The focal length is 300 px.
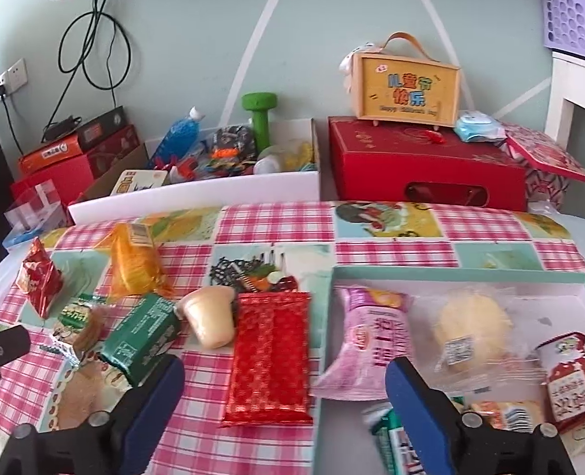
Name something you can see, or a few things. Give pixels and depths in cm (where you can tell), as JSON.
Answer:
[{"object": "pink swiss roll pack", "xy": [374, 337], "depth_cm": 16.1}, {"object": "red-and-white biscuit pack", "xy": [570, 378]}]

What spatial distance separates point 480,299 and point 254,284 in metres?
0.188

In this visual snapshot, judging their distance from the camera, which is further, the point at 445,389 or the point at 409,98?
the point at 409,98

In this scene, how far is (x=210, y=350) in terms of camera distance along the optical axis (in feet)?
0.701

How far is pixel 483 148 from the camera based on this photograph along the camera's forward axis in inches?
17.75

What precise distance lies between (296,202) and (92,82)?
0.627 meters

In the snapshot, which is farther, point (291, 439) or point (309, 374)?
point (309, 374)

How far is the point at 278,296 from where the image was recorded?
9.78 inches

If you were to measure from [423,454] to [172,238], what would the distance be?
0.316 meters

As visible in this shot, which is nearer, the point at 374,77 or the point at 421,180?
the point at 421,180

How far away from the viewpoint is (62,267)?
0.295 m

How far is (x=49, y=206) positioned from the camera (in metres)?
0.496

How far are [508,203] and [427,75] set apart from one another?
0.887ft

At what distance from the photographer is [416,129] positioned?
51.5 cm

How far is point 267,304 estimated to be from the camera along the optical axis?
24.1 centimetres

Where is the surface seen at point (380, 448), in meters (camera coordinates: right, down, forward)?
(0.055, 0.124, 0.140)

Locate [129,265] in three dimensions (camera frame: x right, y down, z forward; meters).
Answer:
(-0.147, 0.022, 0.240)

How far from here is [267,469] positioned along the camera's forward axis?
0.137 meters
